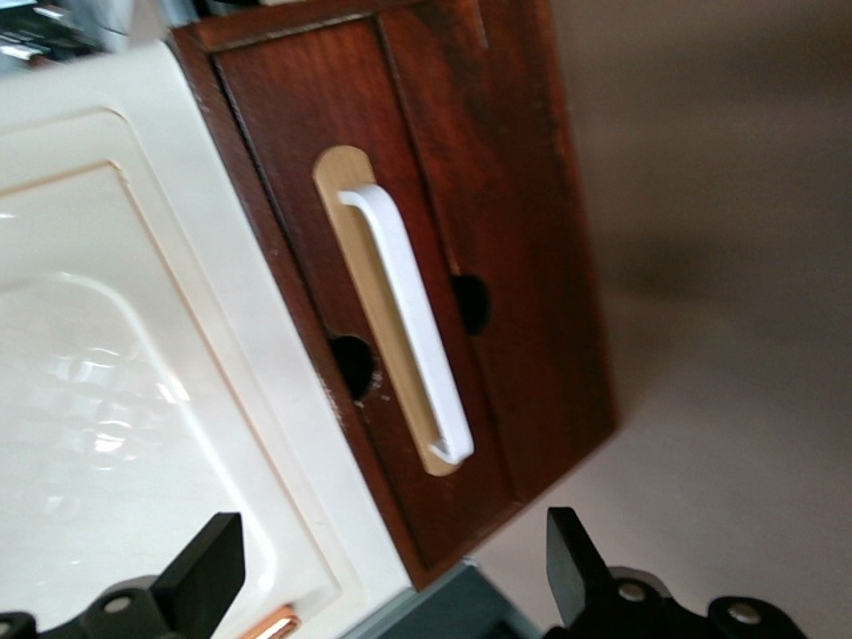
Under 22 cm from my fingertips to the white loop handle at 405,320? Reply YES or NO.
YES
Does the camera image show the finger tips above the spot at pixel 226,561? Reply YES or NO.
YES
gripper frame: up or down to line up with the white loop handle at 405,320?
up
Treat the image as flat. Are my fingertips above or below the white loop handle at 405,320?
below
